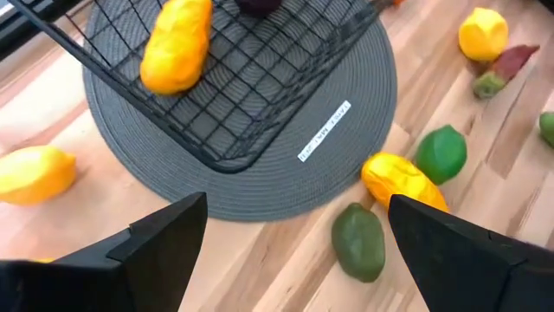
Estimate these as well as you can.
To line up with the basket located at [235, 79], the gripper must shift left.
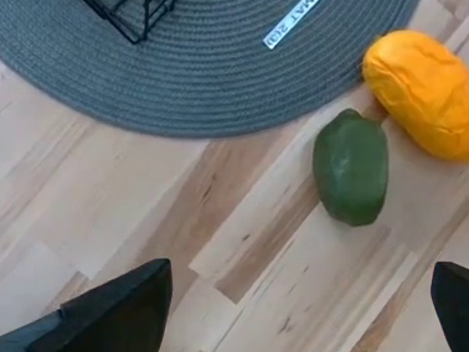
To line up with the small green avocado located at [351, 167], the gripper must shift right.
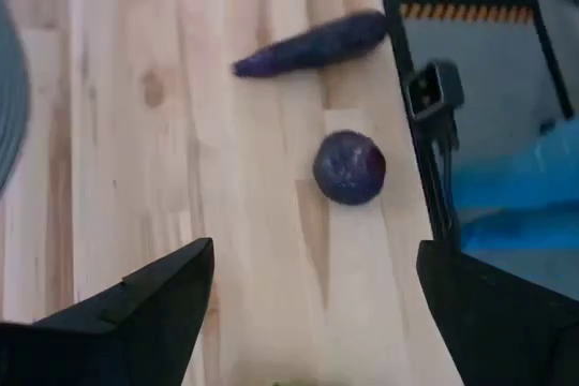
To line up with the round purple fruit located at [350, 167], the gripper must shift right.
